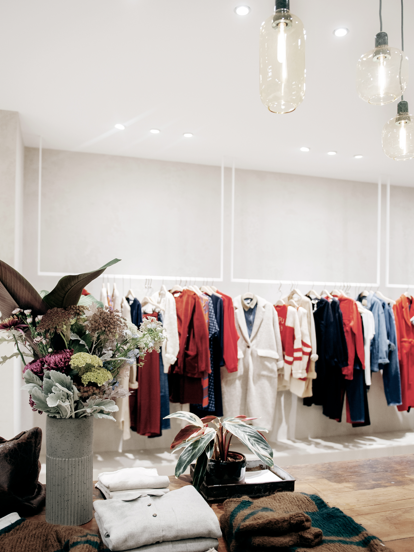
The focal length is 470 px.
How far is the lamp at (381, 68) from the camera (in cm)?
132.0
